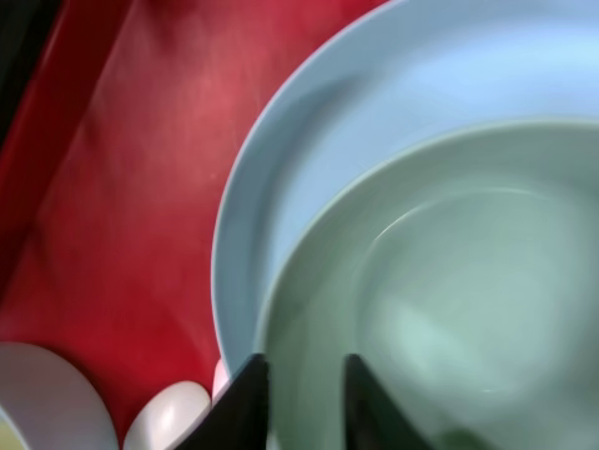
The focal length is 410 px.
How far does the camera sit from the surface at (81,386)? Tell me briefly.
Somewhere near 0.167 m.

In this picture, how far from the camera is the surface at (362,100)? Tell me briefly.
Estimated at 0.136 m.

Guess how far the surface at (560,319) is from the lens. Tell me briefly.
Somewhere near 0.128 m.

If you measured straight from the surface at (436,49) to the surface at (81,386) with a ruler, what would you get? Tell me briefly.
Just about 0.185 m.

